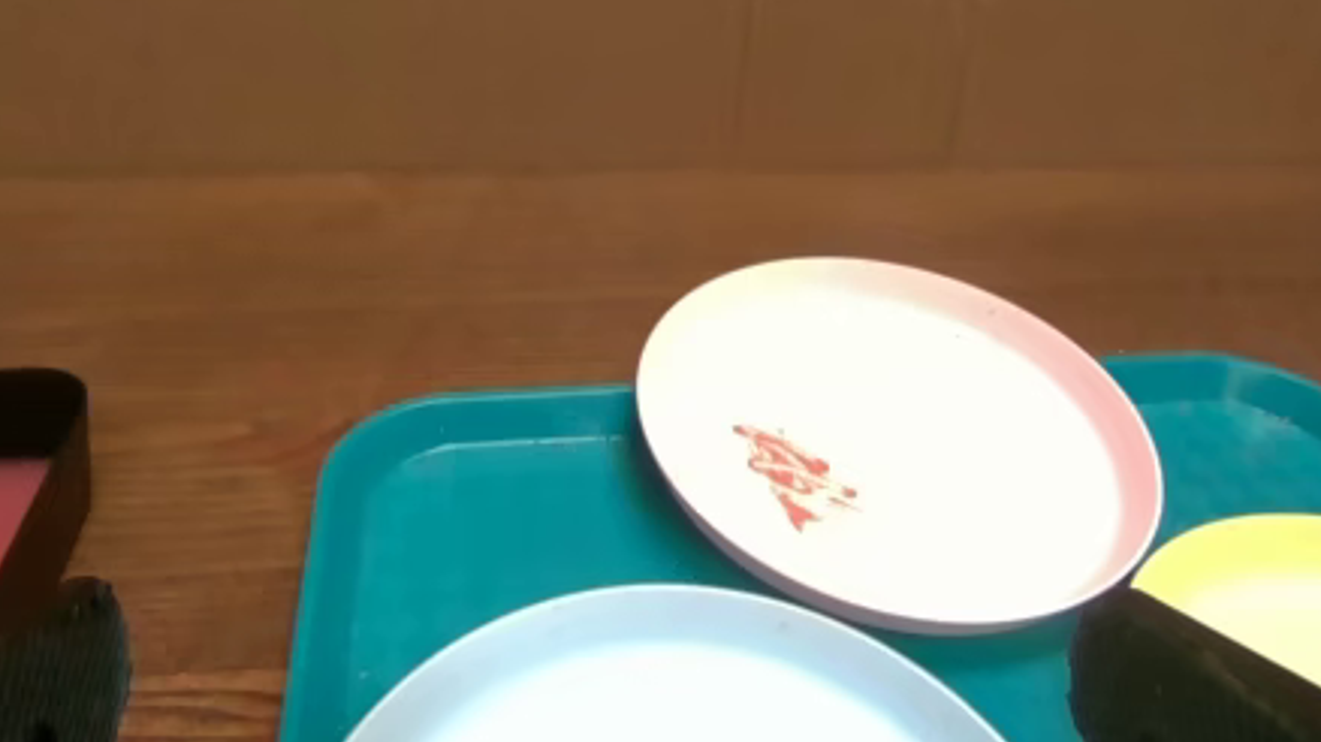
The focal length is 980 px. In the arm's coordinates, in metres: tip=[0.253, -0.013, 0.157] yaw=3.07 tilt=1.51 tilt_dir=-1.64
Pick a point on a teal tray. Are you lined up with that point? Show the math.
Teal tray: at (496, 508)
Going straight down, the gripper lands: below the image
Offset right in the image ≈ -0.030 m
Offset up in the image ≈ 0.197 m
Image right, in the arm's axes = (cos(yaw), sin(yaw)) = (cos(3.07), sin(3.07)) = (-0.997, 0.072)
Image up, in the arm's axes = (-sin(yaw), cos(yaw)) = (-0.072, -0.997)
Move = offset right × image right + offset up × image up = -0.030 × (-0.997, 0.072) + 0.197 × (-0.072, -0.997) = (0.016, -0.199) m
Goal = tip + move = (0.253, -0.013) + (0.016, -0.199) = (0.269, -0.212) m
Length of the move = √(0.016² + (-0.199)²) = 0.200 m
Lined up (within 0.02 m)? 0.200 ≥ 0.02, so no
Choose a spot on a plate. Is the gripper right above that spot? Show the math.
Plate: at (906, 450)
Going straight down, the gripper lands: below the image
Offset right in the image ≈ 0.123 m
Offset up in the image ≈ 0.227 m
Image right, in the arm's axes = (cos(yaw), sin(yaw)) = (cos(3.07), sin(3.07)) = (-0.997, 0.072)
Image up, in the arm's axes = (-sin(yaw), cos(yaw)) = (-0.072, -0.997)
Move = offset right × image right + offset up × image up = 0.123 × (-0.997, 0.072) + 0.227 × (-0.072, -0.997) = (-0.139, -0.217) m
Goal = tip + move = (0.253, -0.013) + (-0.139, -0.217) = (0.114, -0.230) m
Length of the move = √((-0.139)² + (-0.217)²) = 0.258 m
Lined up (within 0.02 m)? 0.258 ≥ 0.02, so no
